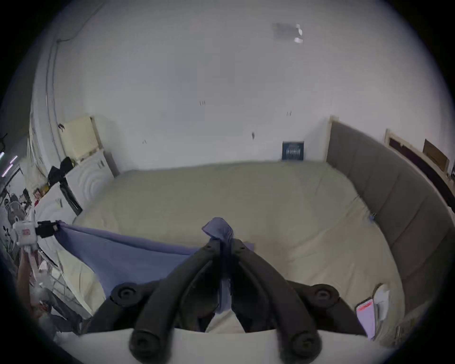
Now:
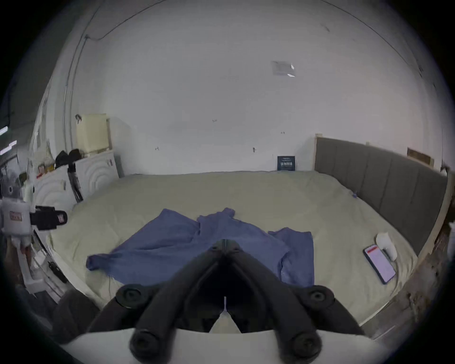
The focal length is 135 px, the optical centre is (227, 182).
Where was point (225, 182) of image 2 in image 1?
[216, 184]
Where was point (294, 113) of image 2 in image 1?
[304, 89]
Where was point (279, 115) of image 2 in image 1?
[283, 91]
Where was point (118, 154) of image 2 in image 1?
[109, 151]
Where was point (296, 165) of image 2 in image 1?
[305, 152]
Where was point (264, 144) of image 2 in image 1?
[266, 129]
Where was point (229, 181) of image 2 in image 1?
[222, 181]
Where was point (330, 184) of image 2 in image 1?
[345, 193]
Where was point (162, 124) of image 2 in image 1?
[145, 115]
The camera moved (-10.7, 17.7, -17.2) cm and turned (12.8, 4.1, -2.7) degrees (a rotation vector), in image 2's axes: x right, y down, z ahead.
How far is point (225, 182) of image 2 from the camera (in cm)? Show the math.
In image 1: (216, 184)
Lens distortion: small
With the camera's turn undone = (216, 184) rotated by (-12.8, -4.1, 2.7) degrees = (205, 214)
Parallax in y = 214 - 182 = 32 px
Pixels from centre = 214 - 182 = 32 px
Depth = (focal length * move down - pixels from centre * move ahead) / parallax = (135 * 17.7 - 32 * (-17.2)) / 32 = (2389.5 - (-550.4)) / 32 = 2939.9 / 32 = 91.9 cm
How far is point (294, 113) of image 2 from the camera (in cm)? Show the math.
In image 1: (304, 89)
Lens distortion: too large to triangulate
Estimated depth ≈ 101.6 cm
